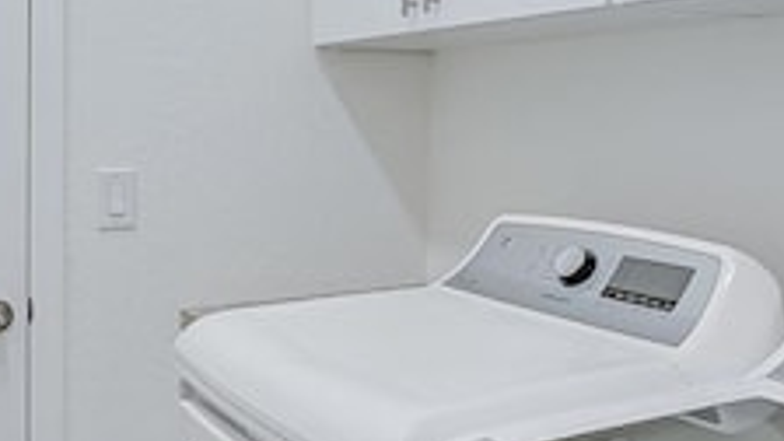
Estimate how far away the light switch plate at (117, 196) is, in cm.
206.2
